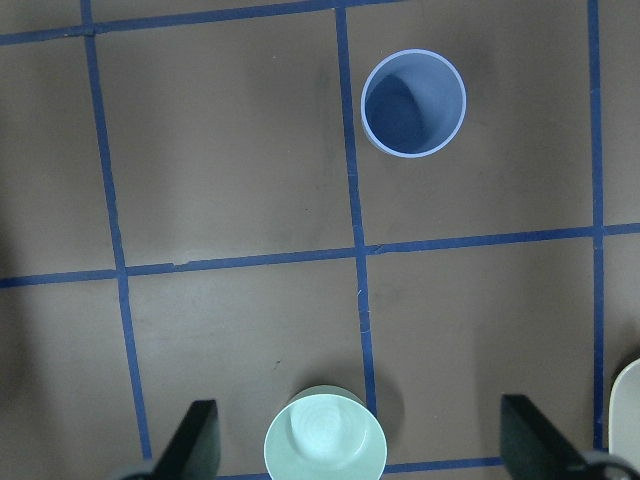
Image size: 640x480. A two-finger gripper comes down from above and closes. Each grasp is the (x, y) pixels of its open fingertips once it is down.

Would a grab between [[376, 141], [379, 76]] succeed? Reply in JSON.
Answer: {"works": false, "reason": "too_narrow"}

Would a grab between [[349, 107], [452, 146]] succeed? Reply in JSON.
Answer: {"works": true}

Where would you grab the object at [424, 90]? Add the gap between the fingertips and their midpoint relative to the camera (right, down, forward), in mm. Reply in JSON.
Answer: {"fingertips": [[371, 66], [442, 152]], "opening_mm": 90, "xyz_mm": [66, -103, 373]}

